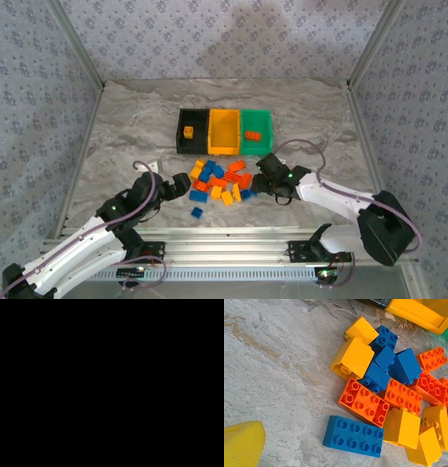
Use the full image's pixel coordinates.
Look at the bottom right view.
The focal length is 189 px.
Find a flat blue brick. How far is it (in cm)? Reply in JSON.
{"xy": [353, 436], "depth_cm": 19.9}
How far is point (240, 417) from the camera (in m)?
0.17
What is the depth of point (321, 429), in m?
0.20
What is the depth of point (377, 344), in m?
0.25
